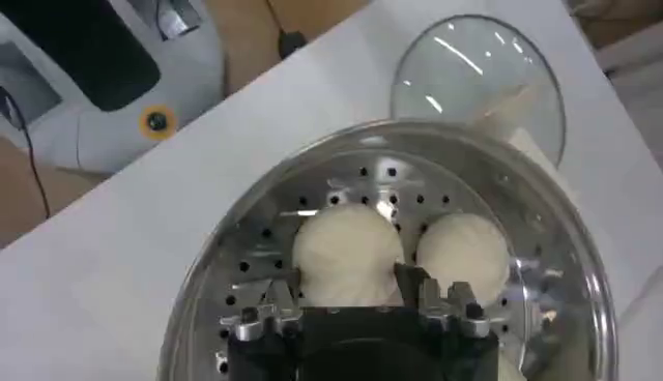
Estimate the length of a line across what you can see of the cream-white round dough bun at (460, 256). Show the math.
True span ~ 6.6 cm
Edge pixels: (417, 246), (507, 267)
Apparent span = sqrt((507 - 417)**2 + (267 - 246)**2) = 92 px
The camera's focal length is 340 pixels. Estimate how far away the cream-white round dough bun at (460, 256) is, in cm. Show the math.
Depth = focal length * true span / apparent span = 340 * 6.6 / 92 = 24.4 cm
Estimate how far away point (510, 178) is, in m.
0.250
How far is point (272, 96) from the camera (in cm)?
41.6
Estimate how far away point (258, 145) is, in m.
0.404
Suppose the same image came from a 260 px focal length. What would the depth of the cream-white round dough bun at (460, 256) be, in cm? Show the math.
Depth = focal length * true span / apparent span = 260 * 6.6 / 92 = 18.7 cm
